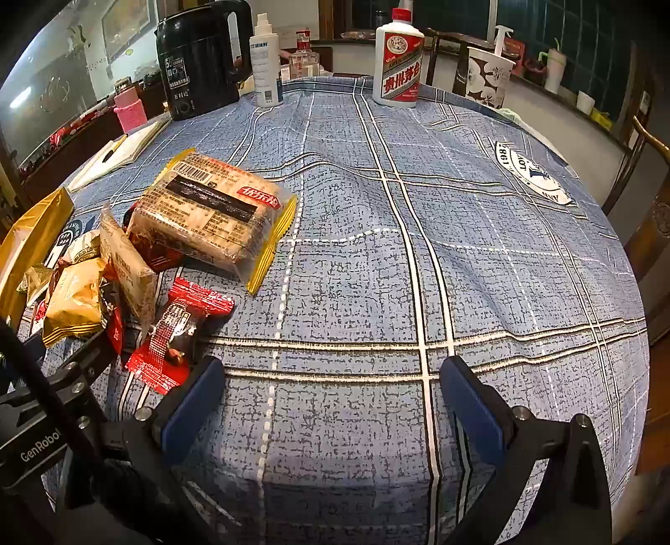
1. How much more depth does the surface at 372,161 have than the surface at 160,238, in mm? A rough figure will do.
Around 95 mm deeper.
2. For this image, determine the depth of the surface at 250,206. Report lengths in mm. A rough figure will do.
That's 142 mm.
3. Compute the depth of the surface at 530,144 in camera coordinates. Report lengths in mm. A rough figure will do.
Approximately 295 mm.
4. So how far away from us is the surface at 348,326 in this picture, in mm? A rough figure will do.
124 mm from the camera.
